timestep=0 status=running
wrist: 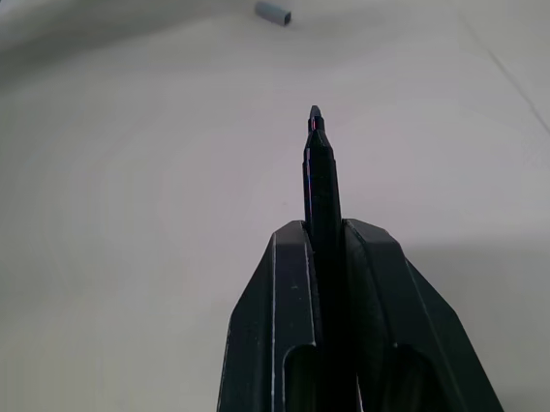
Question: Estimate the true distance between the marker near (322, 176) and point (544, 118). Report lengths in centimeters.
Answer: Roughly 22.3 centimeters in a straight line.

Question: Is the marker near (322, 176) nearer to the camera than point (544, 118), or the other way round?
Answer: The marker near (322, 176), I think.

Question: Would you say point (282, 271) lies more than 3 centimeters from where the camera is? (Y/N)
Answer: Y

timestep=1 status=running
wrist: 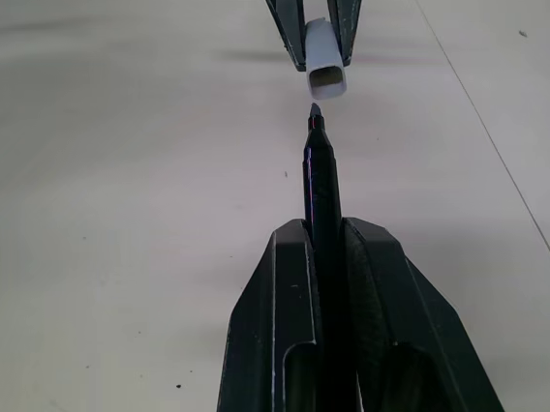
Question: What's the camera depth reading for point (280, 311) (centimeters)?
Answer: 6.1 centimeters or so.

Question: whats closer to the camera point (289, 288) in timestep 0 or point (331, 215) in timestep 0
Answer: Point (289, 288) in timestep 0 is nearer the lens.

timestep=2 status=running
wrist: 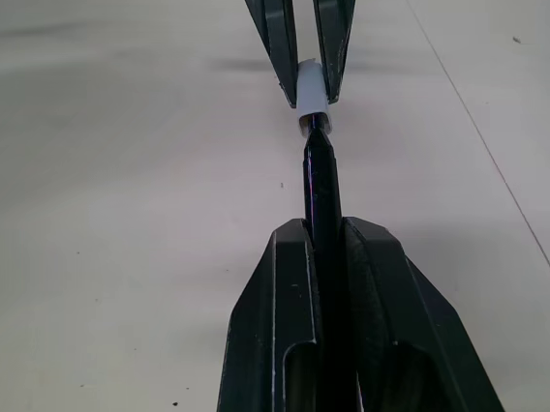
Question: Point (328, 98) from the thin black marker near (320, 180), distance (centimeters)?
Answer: It comes to 4.0 centimeters.

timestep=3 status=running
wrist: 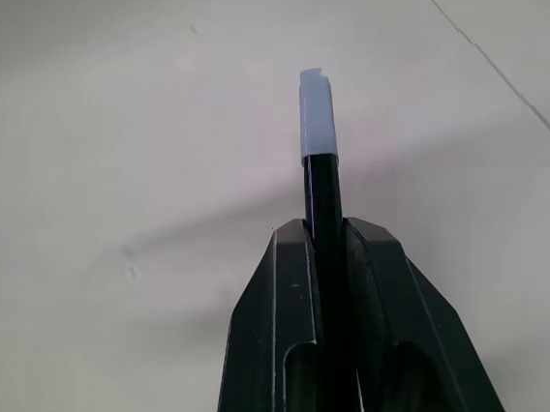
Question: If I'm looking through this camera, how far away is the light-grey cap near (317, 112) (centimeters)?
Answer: About 10.5 centimeters from the camera.

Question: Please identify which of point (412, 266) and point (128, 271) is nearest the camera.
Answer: It's point (412, 266).

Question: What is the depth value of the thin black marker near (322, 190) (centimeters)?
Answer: The depth is 9.3 centimeters.

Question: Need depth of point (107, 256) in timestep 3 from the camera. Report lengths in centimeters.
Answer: Estimated at 14.5 centimeters.

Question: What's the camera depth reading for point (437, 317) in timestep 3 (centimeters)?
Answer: 6.2 centimeters, roughly.

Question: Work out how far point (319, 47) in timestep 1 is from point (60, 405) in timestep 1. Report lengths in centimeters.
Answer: Around 16.8 centimeters, point to point.

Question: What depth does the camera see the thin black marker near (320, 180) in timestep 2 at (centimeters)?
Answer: 10.0 centimeters, roughly.

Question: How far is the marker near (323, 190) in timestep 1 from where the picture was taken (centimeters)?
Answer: 9.7 centimeters, roughly.

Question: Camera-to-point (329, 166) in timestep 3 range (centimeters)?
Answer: It's 9.6 centimeters away.

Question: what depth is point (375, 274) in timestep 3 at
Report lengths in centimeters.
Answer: I'd say 6.6 centimeters.

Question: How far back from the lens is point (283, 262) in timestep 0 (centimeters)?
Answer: It's 7.1 centimeters away.

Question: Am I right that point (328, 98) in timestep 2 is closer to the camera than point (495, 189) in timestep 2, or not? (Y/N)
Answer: Y

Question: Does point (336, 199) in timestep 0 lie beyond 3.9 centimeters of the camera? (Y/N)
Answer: Y

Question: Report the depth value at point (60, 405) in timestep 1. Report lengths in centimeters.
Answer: Roughly 14.9 centimeters from the viewpoint.

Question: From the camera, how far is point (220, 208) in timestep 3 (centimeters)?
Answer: 15.6 centimeters, roughly.

